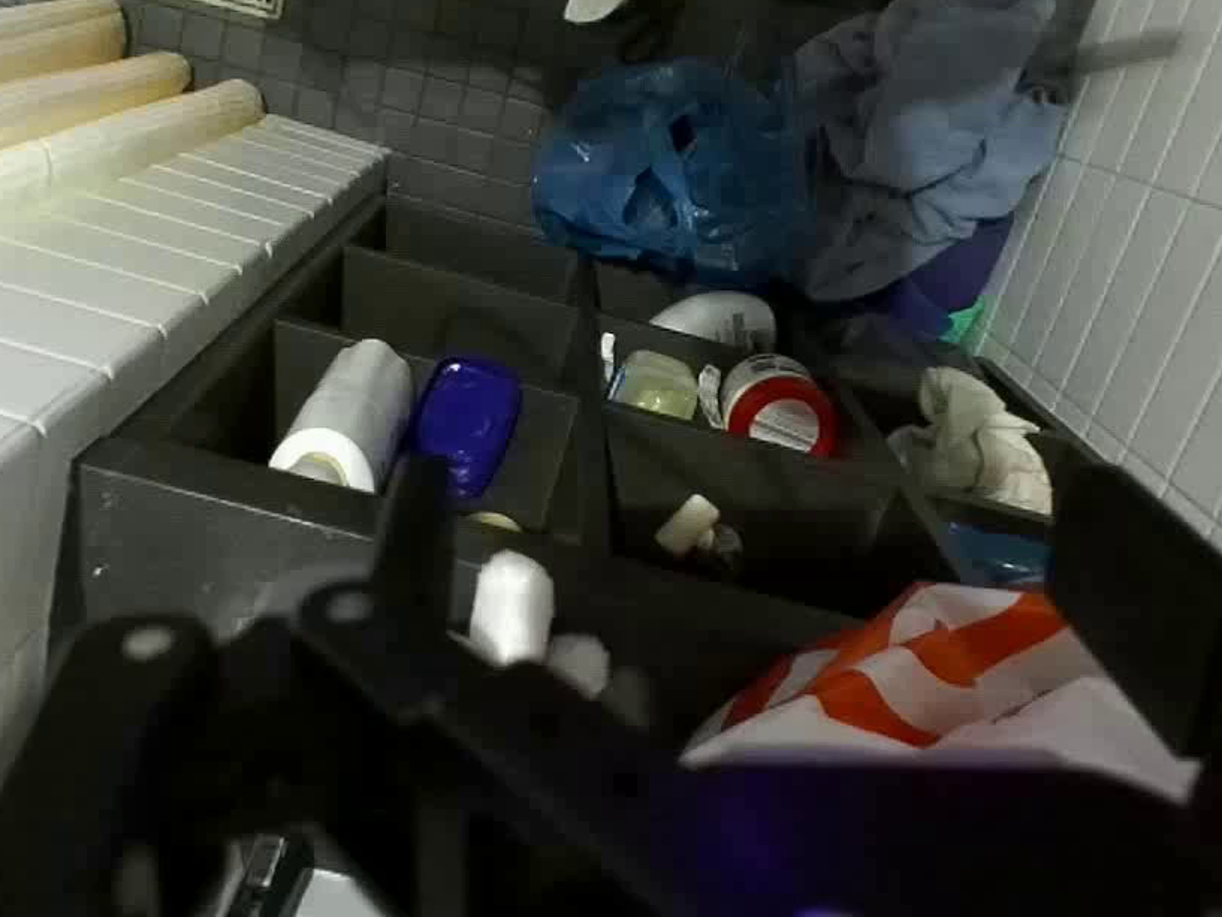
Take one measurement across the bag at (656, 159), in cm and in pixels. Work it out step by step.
Actual size ≈ 33.7 cm
Endpoints: (547, 132), (810, 199)
Apparent size = sqrt((810 - 547)^2 + (199 - 132)^2) = 271 px
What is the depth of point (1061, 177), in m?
1.363
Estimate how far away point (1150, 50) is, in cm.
124.1
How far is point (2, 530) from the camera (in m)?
0.476
